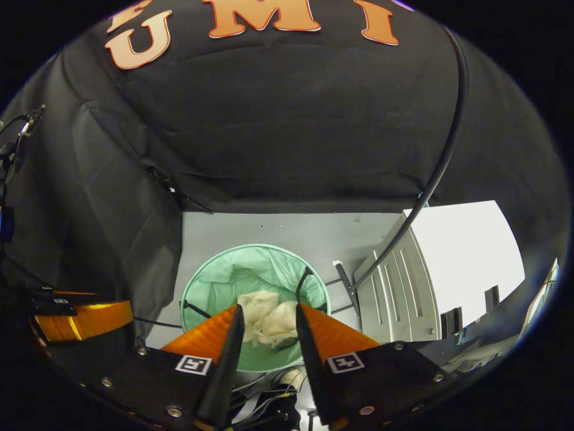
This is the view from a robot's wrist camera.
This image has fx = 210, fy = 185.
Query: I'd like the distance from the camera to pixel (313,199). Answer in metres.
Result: 1.001 metres
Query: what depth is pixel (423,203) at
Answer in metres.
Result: 0.359 metres
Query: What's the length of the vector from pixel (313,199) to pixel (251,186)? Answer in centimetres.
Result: 31.5 centimetres
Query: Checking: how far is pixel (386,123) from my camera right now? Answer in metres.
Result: 0.643 metres
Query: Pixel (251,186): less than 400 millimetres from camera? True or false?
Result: False
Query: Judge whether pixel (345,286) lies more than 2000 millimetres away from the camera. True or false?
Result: False
